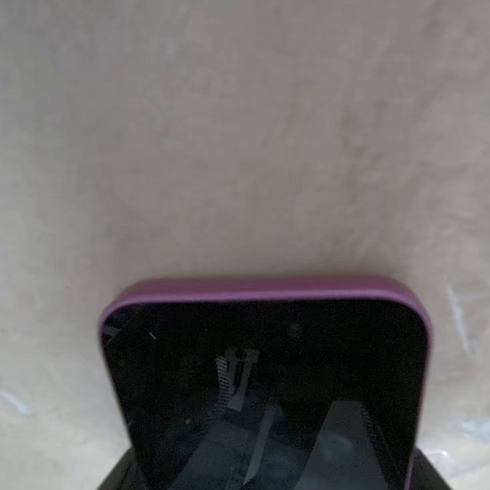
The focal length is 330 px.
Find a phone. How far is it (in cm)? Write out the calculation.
Position in the image: (269, 377)
Edge pixels: (127, 430), (416, 430)
Size in the image = 416 - 127 = 289 px
Actual size ≈ 6.7 cm
Depth = focal length · actual size / size in the image = 330 · 6.7 / 289 = 7.7 cm
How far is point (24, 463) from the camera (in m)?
0.090
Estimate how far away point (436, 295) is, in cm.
7.2
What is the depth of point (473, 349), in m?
0.079
